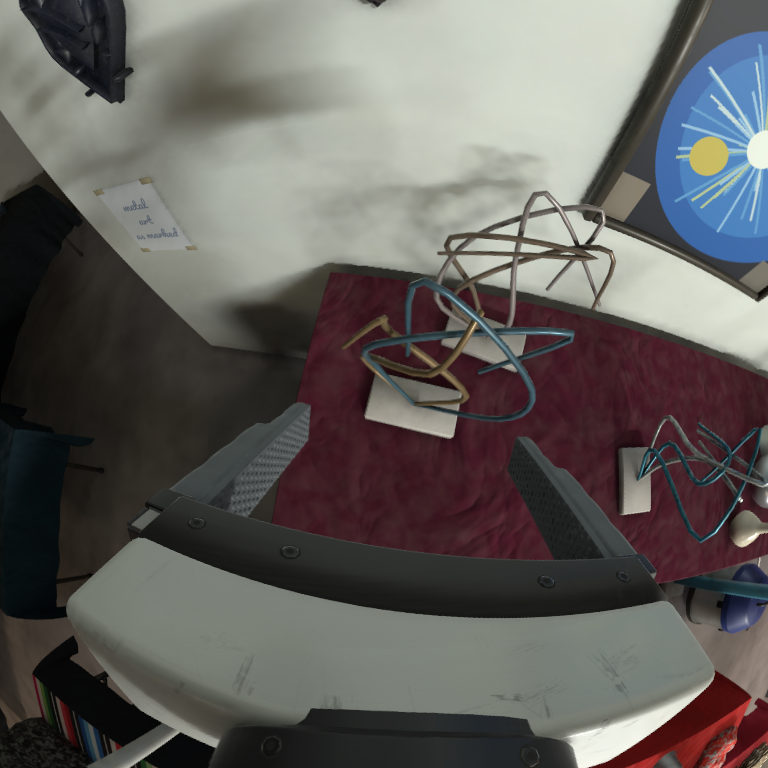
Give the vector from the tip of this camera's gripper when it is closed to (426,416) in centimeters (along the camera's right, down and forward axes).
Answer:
(6.1, 2.5, 40.9)

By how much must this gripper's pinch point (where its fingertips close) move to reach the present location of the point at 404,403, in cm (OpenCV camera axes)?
(2.1, 0.2, 41.6)

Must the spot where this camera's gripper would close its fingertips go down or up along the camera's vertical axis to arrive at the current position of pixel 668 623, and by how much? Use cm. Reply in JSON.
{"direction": "down", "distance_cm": 1.9}

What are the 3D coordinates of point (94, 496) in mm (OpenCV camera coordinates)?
(-1501, 583, 1228)

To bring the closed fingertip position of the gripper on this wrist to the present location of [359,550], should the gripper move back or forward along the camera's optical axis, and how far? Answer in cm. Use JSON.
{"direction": "back", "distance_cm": 13.5}

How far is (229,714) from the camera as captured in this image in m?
0.028

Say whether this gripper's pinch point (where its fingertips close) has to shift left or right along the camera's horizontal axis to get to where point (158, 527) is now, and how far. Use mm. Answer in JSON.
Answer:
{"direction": "left", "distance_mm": 69}

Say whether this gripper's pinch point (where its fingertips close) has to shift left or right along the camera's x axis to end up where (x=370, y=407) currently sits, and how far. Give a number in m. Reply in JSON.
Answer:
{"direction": "left", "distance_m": 0.042}

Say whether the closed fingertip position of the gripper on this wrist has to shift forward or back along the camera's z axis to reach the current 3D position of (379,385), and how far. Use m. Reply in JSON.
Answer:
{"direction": "forward", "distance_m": 0.427}

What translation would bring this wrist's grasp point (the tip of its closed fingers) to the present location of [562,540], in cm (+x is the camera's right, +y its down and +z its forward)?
(5.6, 3.0, -9.0)

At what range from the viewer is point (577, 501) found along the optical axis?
0.120 m

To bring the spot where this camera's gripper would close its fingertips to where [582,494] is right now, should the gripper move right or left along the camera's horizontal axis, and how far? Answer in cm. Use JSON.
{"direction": "right", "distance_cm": 7.1}

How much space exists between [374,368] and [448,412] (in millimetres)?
146

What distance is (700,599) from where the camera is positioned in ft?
2.956

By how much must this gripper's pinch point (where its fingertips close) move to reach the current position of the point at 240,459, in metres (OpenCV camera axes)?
(-0.073, -0.005, -0.083)

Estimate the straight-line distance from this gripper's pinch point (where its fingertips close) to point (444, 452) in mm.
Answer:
427

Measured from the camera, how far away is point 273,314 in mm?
1071

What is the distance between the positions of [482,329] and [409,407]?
31.9 centimetres

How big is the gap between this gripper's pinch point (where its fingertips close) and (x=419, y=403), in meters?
0.402
